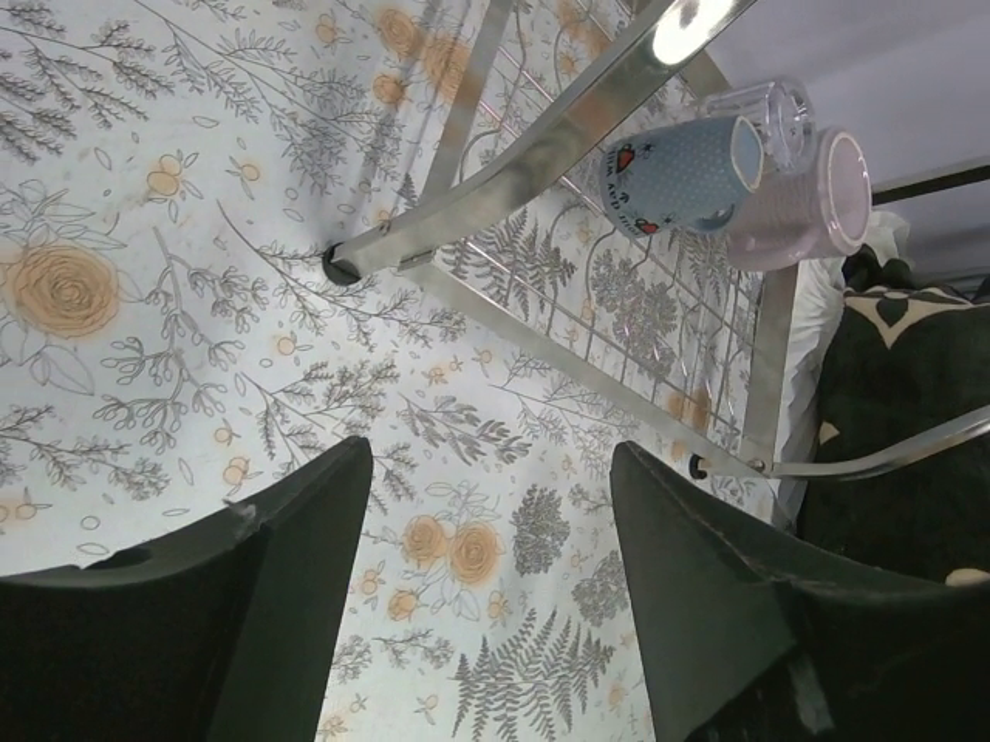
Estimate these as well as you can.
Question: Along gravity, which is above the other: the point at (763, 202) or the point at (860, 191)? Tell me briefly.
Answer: It's the point at (860, 191).

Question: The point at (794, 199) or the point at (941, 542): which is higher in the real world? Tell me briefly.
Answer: It's the point at (941, 542).

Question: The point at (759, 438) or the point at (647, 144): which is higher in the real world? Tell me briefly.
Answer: The point at (647, 144) is higher.

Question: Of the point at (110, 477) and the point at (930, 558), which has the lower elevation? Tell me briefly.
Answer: It's the point at (110, 477).

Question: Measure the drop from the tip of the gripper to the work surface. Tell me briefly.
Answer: I'd estimate 19.0 centimetres.

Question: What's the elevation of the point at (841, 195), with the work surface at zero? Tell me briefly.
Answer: Its height is 13.2 centimetres.

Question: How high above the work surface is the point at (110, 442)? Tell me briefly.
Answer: Its height is 0.0 centimetres.

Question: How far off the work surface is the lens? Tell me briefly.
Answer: The camera is at 30.6 centimetres.

